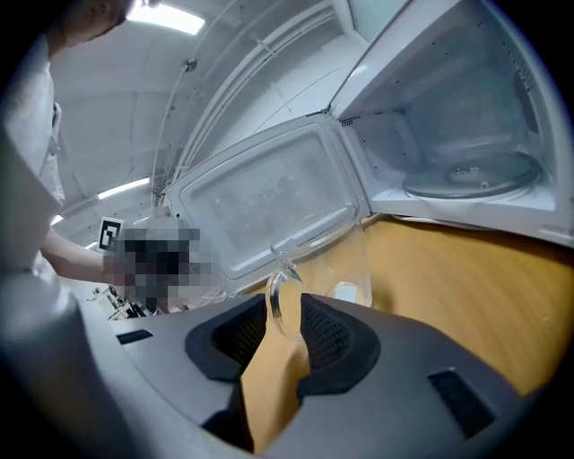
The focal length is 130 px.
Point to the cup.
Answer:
[337, 261]

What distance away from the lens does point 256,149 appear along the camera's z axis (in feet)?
0.704

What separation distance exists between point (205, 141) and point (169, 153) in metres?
1.177

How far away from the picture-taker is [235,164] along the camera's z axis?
0.706 ft

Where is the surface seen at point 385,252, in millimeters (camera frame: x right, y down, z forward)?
(149, 39, 170)

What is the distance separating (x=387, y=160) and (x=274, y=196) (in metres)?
0.290

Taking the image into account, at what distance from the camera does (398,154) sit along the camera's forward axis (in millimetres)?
262

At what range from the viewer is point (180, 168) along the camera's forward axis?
2.606 metres

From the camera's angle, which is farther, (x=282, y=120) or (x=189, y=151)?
(x=189, y=151)

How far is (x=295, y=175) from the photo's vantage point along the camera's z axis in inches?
9.17

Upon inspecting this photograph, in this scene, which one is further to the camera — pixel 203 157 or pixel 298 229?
pixel 203 157

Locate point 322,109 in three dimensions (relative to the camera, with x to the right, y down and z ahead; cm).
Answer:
(7.6, -23.0, 21.3)

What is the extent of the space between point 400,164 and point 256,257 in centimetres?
40.8

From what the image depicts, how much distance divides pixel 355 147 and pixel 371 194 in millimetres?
100

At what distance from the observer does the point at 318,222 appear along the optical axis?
0.247m

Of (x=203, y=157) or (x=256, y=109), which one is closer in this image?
(x=256, y=109)

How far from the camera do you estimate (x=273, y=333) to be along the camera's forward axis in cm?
14.4

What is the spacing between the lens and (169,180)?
3.160 m
